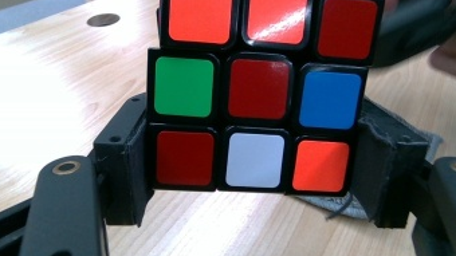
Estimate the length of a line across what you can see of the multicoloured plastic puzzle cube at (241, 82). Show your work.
Actual size: about 6.0 cm
Edge pixels: (148, 77), (362, 90)
Apparent size = sqrt((362 - 148)^2 + (90 - 77)^2) = 214 px
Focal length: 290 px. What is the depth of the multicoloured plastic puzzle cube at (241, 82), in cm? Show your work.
Depth = focal length * actual size / apparent size = 290 * 6.0 / 214 = 8.1 cm
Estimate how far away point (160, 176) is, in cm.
8.6
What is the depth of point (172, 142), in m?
0.084
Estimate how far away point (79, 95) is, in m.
0.295
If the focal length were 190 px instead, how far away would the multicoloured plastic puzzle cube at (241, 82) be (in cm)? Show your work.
Depth = focal length * actual size / apparent size = 190 * 6.0 / 214 = 5.3 cm
